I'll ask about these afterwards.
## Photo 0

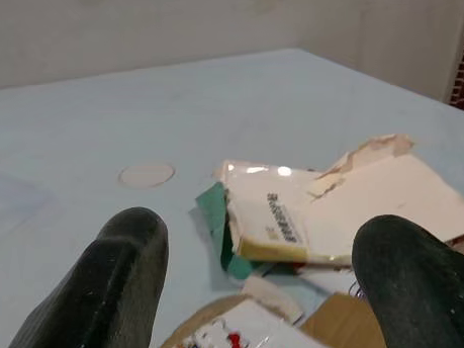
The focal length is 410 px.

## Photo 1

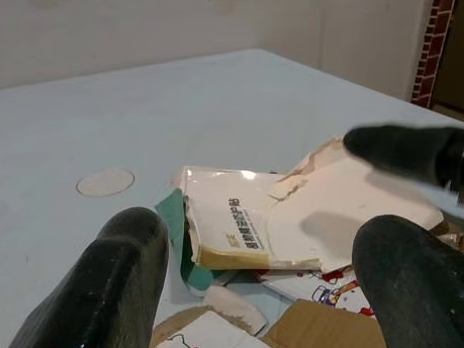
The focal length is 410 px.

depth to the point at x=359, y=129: 25.1cm
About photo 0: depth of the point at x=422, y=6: 89.7cm
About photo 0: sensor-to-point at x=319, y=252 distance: 25.1cm
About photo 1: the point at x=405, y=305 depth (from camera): 7.7cm
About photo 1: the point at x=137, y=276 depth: 7.3cm
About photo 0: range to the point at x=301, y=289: 23.7cm
